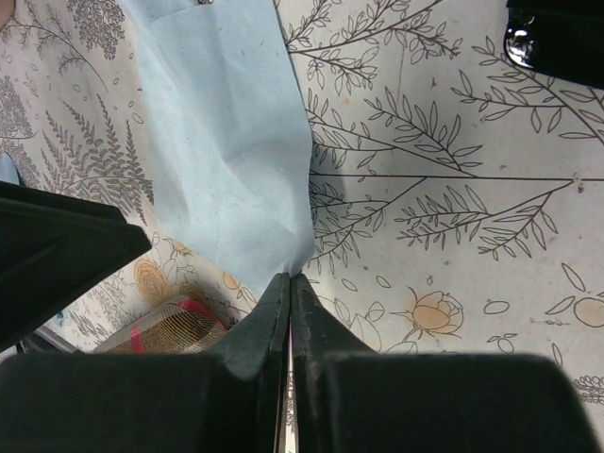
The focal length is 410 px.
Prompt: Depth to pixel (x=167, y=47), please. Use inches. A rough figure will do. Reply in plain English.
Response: 7 inches, roughly.

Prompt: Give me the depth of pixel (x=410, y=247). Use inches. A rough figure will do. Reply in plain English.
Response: 6 inches, roughly.

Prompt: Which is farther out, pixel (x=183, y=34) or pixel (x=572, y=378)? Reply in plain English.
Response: I think pixel (x=183, y=34).

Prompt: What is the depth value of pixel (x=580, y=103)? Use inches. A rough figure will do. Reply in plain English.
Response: About 4 inches.

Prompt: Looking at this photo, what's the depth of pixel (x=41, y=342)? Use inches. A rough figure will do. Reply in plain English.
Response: Its depth is about 18 inches.

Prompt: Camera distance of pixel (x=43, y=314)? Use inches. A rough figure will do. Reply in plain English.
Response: Around 7 inches.

